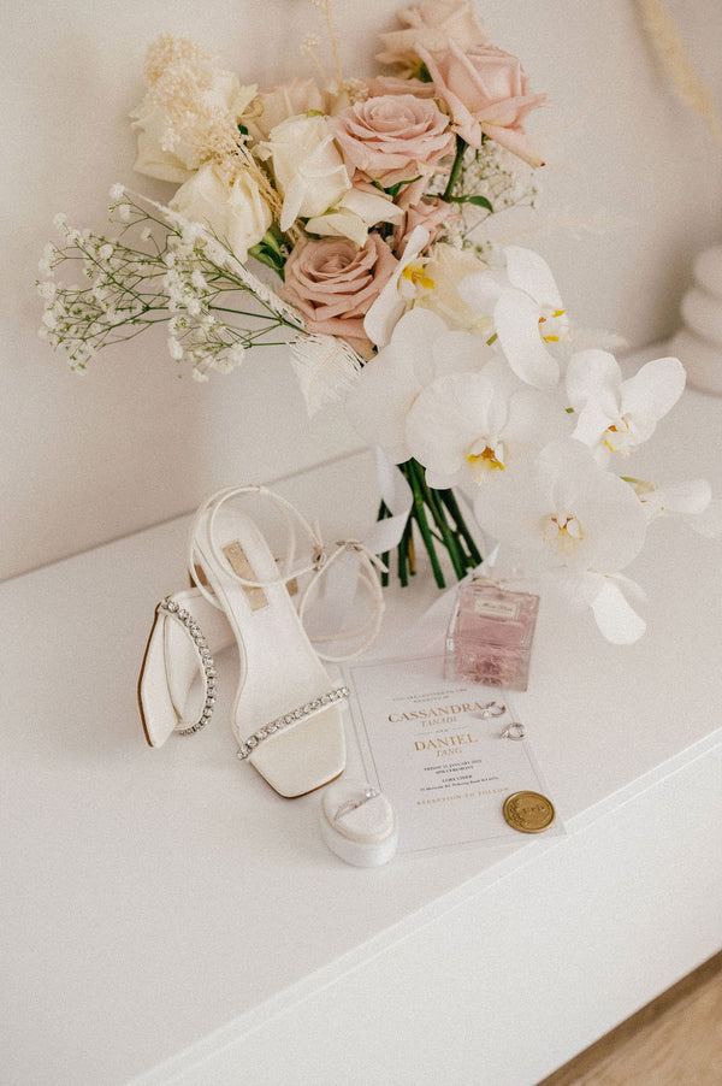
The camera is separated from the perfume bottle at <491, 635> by 34.8 inches.
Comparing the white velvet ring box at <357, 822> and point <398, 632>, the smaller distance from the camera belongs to the white velvet ring box at <357, 822>.
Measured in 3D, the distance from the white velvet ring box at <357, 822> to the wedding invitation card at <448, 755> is 3.8 inches.
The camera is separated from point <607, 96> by 42.1 inches.
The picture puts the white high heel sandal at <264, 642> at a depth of 35.2 inches.
